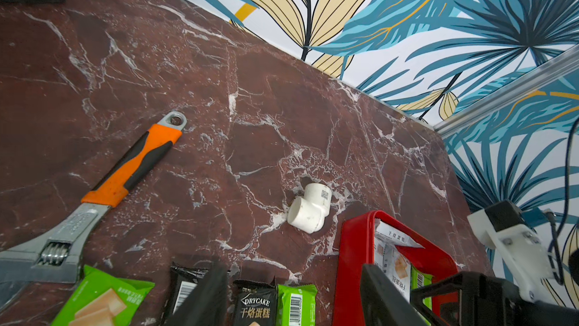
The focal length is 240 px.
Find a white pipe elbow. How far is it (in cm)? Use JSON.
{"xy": [309, 208], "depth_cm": 28.9}
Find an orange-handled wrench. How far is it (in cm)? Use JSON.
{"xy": [67, 224], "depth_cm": 18.6}
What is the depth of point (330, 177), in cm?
38.3
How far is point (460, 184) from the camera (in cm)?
69.5
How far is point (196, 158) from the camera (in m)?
0.274
